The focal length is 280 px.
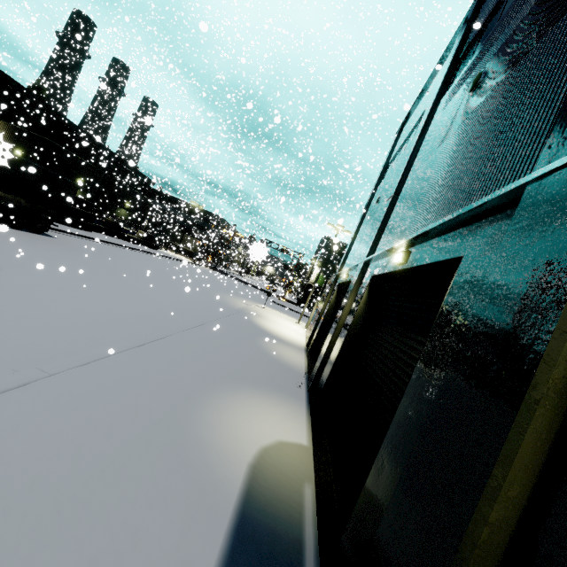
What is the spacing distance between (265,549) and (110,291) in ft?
39.0

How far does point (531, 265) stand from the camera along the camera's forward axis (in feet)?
7.16

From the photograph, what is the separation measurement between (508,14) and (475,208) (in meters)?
6.40

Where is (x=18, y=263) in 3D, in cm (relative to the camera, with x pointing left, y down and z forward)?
(1021, -77, 1091)

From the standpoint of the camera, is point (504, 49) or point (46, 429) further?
point (504, 49)

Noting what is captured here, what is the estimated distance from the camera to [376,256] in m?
8.13

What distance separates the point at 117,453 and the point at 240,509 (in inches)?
74.0

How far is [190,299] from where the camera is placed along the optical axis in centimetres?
1812

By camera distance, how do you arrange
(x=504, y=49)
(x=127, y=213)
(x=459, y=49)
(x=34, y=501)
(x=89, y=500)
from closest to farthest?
(x=34, y=501) < (x=89, y=500) < (x=504, y=49) < (x=459, y=49) < (x=127, y=213)

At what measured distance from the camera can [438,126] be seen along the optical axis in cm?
841

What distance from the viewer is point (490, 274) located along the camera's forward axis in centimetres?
263

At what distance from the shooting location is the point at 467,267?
3.50 m

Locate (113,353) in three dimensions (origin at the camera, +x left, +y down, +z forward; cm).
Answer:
(389, 159, 649)

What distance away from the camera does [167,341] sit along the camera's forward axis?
8.80m

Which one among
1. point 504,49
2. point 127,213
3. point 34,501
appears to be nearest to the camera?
point 34,501

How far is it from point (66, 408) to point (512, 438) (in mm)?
5488

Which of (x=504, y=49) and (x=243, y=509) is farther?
(x=504, y=49)

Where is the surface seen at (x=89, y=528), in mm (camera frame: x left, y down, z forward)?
(1987, 2515, 2910)

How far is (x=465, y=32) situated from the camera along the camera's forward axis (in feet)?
31.6

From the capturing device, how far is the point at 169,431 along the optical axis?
4824 mm

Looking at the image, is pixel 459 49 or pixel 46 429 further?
pixel 459 49

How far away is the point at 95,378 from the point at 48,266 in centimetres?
979

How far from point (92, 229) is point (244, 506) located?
3230 centimetres
